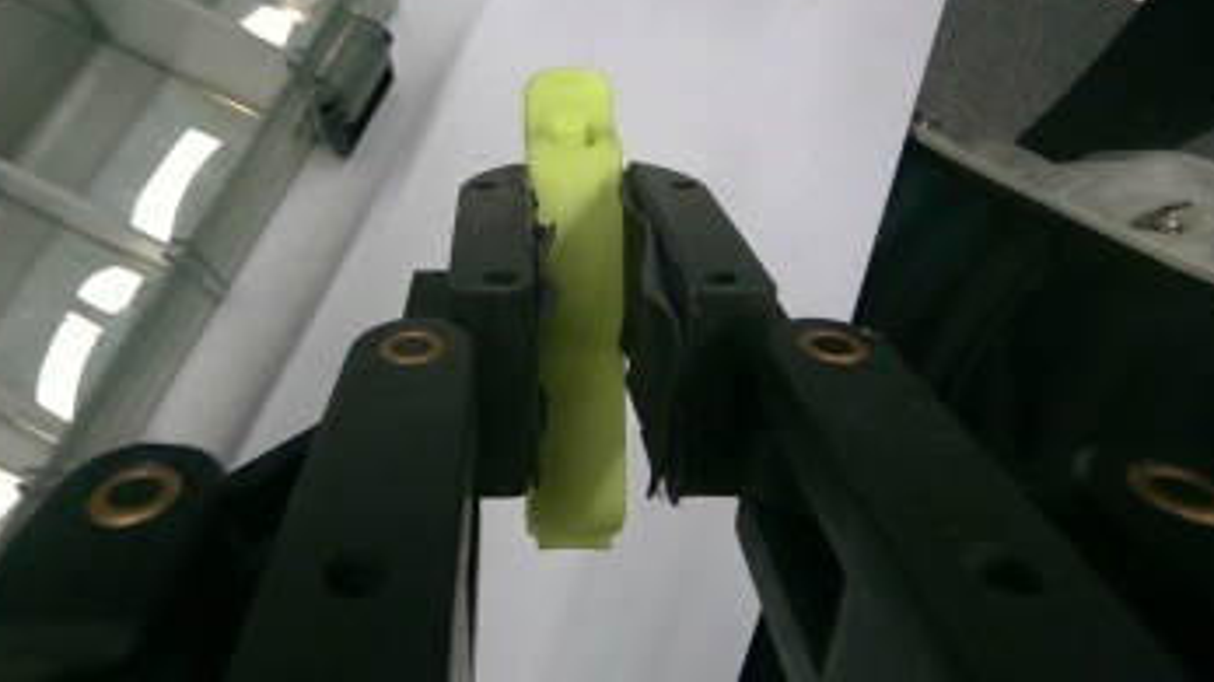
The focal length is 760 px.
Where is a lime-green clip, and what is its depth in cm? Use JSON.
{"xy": [572, 148], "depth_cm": 9.9}
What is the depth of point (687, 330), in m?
0.08
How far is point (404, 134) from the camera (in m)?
0.21
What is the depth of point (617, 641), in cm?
18.1
